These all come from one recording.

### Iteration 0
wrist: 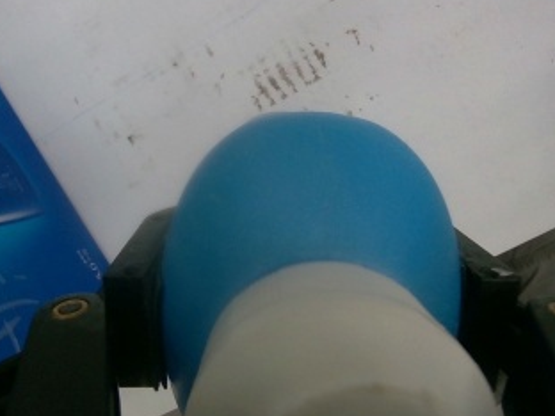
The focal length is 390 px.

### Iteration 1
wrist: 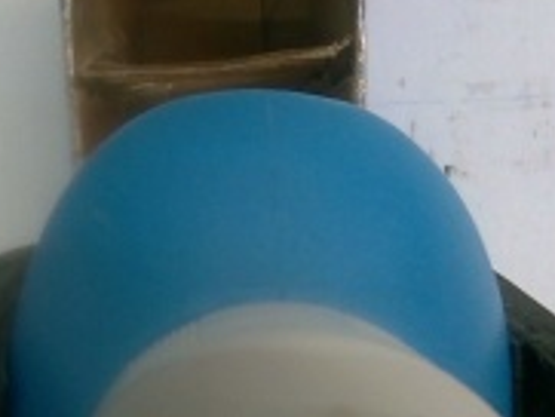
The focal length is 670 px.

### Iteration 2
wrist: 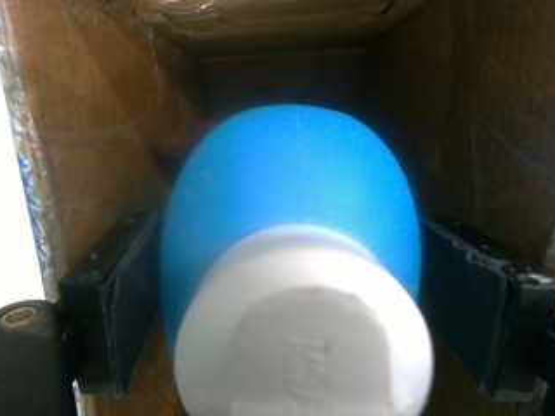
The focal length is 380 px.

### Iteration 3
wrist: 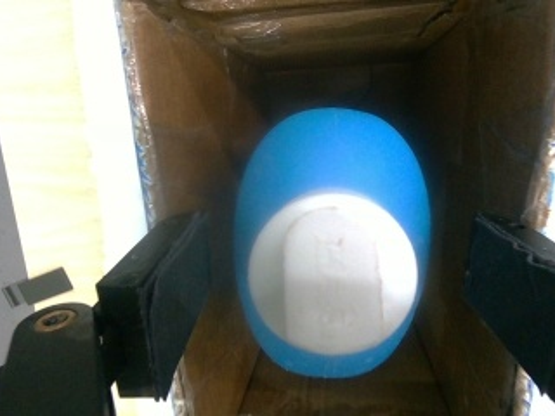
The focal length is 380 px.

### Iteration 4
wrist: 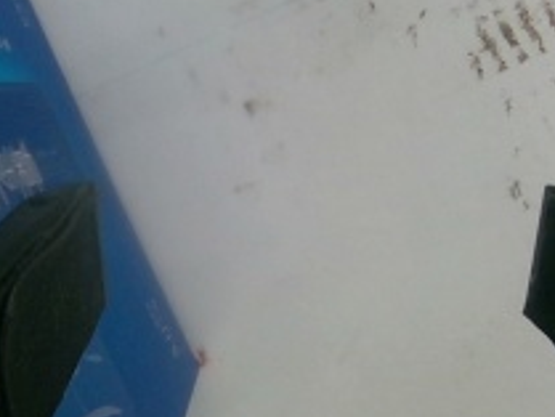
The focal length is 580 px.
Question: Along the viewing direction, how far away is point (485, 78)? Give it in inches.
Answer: 11.5 in

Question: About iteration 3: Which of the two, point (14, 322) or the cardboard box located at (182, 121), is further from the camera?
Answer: point (14, 322)

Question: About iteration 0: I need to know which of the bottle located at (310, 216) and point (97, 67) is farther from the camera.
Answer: point (97, 67)

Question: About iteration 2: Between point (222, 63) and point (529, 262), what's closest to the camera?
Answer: point (529, 262)

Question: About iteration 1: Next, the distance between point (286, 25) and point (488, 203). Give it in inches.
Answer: 6.2 in

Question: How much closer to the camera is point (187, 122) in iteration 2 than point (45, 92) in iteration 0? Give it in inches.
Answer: 6.0 in

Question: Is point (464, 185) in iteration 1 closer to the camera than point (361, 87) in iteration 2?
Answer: no

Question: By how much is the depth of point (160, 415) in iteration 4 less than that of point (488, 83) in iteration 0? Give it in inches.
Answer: 4.6 in

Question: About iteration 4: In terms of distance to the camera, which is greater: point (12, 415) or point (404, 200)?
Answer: point (404, 200)

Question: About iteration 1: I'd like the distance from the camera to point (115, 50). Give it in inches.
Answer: 10.4 in

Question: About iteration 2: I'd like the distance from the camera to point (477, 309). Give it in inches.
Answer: 2.9 in

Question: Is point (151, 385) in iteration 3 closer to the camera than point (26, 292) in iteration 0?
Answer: yes

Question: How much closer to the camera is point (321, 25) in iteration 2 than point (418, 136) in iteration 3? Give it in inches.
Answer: 1.8 in

